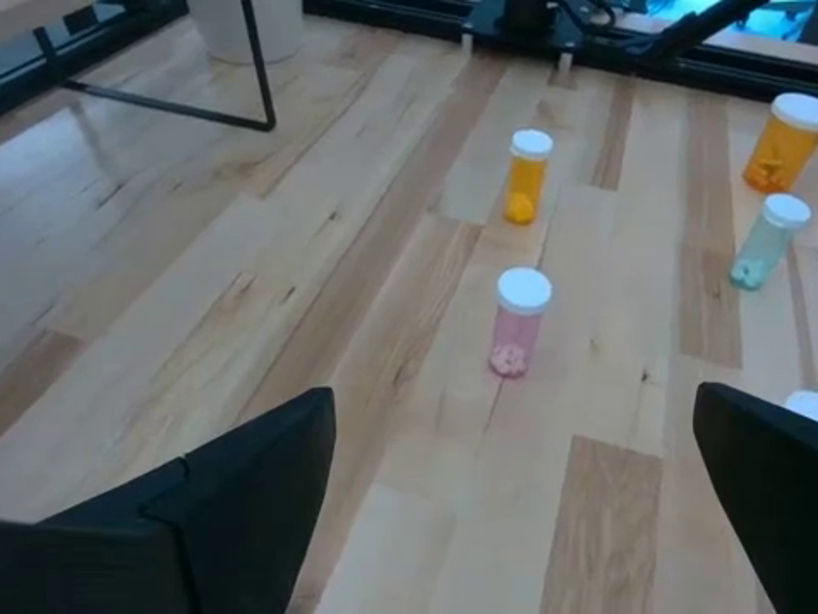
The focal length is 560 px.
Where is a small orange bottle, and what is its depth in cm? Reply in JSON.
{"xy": [532, 144], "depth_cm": 36.0}
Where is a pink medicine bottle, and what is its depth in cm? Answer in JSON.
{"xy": [523, 290], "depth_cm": 26.8}
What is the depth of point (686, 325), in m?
0.345
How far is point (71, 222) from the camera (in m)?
0.368
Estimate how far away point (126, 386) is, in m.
0.287
